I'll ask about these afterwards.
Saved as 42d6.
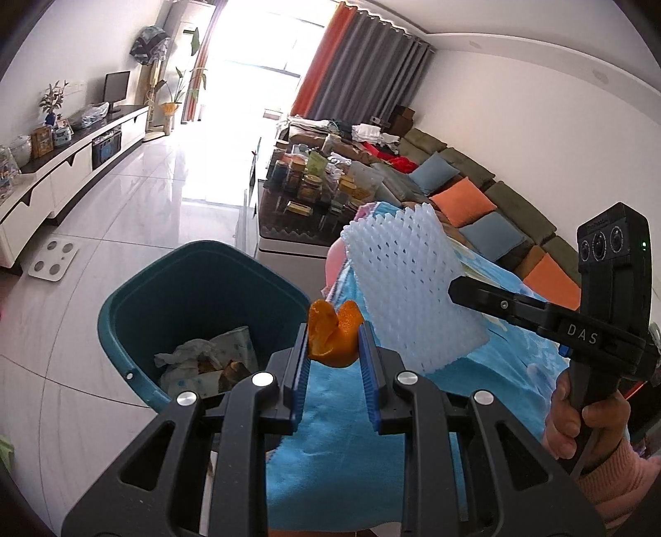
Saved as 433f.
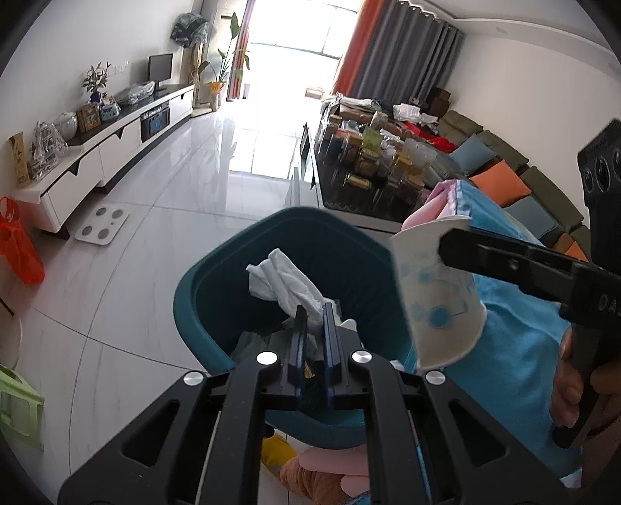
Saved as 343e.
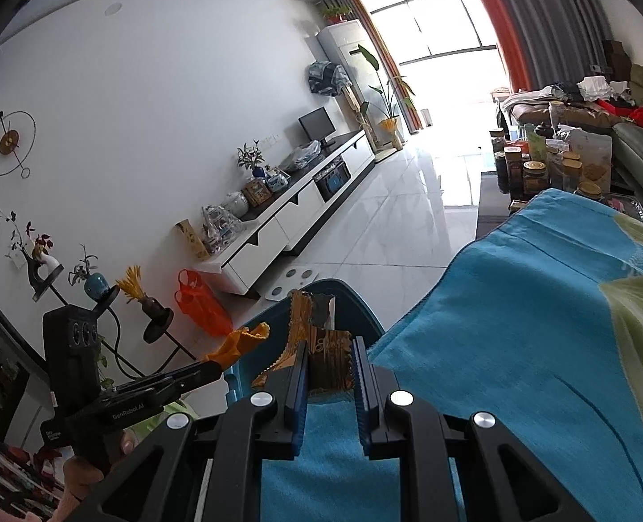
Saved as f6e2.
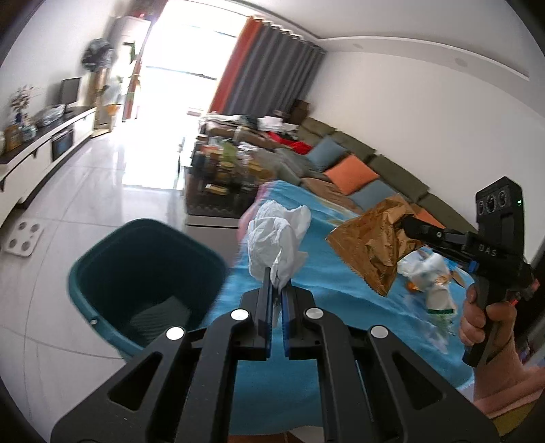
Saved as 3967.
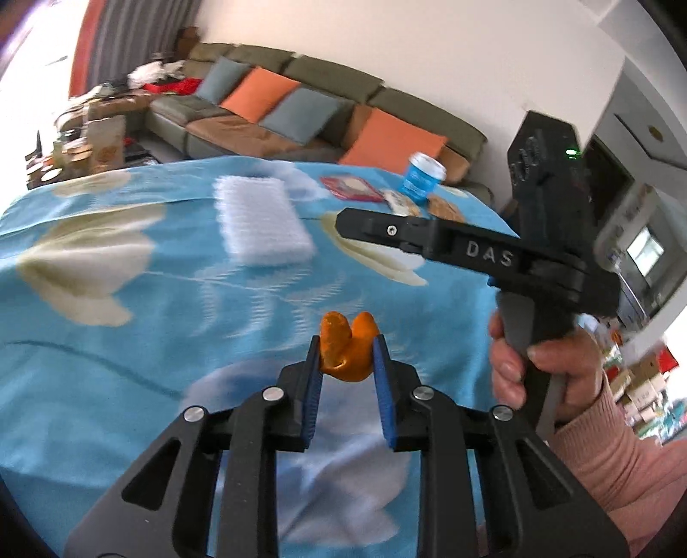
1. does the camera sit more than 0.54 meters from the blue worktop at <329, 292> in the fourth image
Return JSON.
{"estimate": false}
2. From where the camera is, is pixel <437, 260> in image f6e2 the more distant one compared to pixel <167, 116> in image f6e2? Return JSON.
{"estimate": false}
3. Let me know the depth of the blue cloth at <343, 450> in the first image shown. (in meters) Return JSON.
{"estimate_m": 0.12}
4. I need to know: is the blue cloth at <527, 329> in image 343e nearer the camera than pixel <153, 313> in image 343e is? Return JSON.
{"estimate": true}
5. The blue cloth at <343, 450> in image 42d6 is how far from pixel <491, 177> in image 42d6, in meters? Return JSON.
{"estimate_m": 2.42}
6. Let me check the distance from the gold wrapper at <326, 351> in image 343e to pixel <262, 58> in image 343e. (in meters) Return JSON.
{"estimate_m": 2.85}
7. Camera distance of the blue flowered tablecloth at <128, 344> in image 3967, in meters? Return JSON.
{"estimate_m": 0.11}
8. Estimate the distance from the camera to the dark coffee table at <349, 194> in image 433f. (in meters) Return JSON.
{"estimate_m": 0.97}
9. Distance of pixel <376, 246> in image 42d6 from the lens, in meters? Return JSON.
{"estimate_m": 0.17}
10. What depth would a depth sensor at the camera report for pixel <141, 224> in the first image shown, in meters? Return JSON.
{"estimate_m": 1.17}
